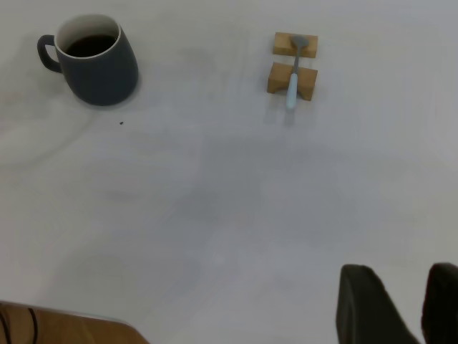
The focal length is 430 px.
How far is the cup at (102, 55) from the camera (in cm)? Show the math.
Real size ≈ 9.0 cm
Edges: (65, 77), (128, 41)
Apparent size = √((128 − 65)² + (77 − 41)²) = 73 px
Distance from the camera = focal length × real size / apparent size = 430 × 9.0 / 73 = 53.0 cm
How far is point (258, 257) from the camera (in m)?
0.476
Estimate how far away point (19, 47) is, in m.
0.628
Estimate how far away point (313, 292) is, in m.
0.457
